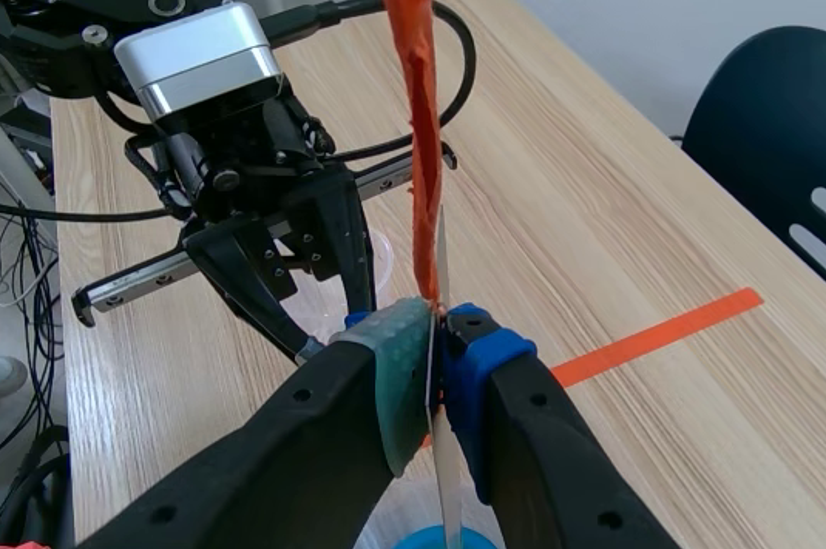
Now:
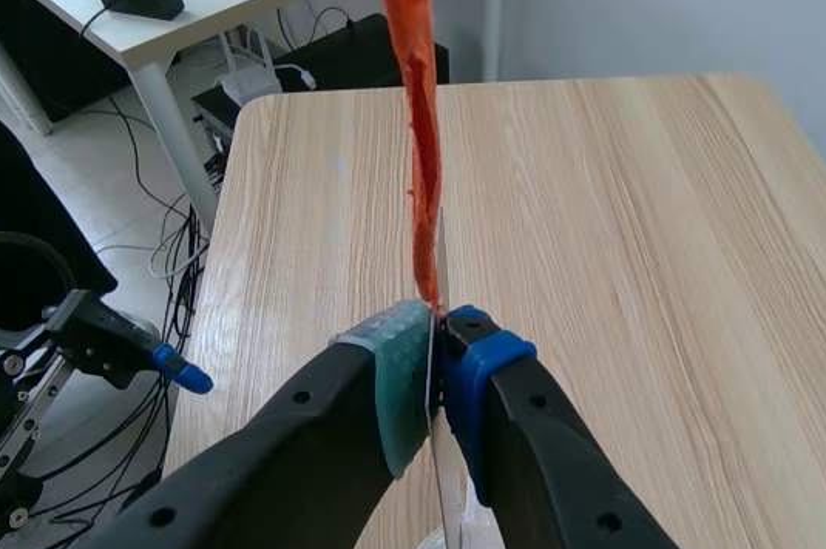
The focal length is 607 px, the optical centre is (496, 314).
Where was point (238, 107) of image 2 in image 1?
[47, 117]
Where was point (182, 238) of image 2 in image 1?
[24, 260]
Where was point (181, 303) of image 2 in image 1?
[39, 324]
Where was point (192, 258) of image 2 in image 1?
[39, 276]
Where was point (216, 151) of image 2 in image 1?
[36, 168]
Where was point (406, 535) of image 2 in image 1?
hidden
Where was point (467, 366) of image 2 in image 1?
on the gripper
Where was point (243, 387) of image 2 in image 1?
[116, 255]
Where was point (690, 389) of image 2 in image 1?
[465, 176]
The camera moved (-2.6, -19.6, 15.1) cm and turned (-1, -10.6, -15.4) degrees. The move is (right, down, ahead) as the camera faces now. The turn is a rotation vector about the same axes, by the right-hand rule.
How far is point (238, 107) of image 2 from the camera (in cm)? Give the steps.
In image 1: (47, 117)
Lens distortion: too large to triangulate
Depth by eye ≈ 107.3 cm
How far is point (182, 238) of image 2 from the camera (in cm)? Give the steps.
In image 1: (24, 260)
Lens distortion: too large to triangulate
Depth by eye ≈ 121.8 cm
